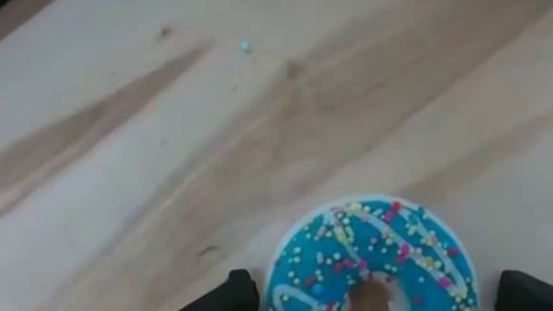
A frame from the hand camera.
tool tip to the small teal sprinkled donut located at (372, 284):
0.014 meters
